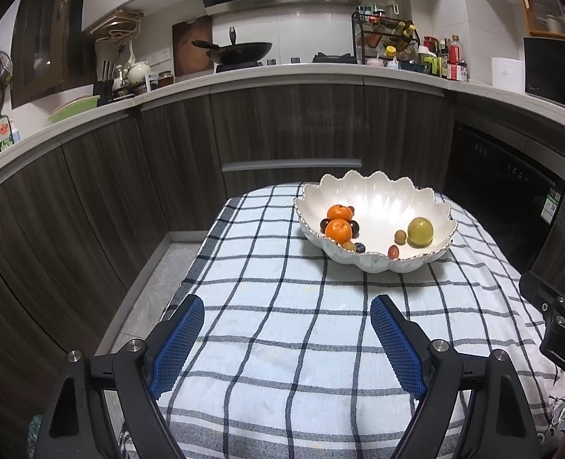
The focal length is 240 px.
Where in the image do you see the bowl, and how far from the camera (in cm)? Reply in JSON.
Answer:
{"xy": [375, 223], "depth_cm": 43.2}

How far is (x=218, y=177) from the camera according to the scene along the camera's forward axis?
0.997 meters

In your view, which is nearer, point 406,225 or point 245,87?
point 406,225

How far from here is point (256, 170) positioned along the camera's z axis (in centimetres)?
97.0

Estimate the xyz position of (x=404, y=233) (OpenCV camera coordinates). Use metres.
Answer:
(0.208, 0.006, 0.370)

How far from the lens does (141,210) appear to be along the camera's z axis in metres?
0.952

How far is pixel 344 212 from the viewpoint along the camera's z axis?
1.357 feet

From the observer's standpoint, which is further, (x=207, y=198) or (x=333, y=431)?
(x=207, y=198)

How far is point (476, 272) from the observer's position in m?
0.295

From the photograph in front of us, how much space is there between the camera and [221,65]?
2.992 ft

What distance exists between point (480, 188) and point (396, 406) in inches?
31.73

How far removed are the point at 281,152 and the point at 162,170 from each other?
0.563 meters

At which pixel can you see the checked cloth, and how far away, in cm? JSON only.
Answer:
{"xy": [274, 318], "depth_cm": 28.5}

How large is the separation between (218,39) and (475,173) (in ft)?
4.897

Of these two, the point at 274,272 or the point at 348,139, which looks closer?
the point at 274,272

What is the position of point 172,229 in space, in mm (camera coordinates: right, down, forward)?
(-592, -2, 1184)

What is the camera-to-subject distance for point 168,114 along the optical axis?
0.838 metres

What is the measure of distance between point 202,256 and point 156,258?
85.5 centimetres

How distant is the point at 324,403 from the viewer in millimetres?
186
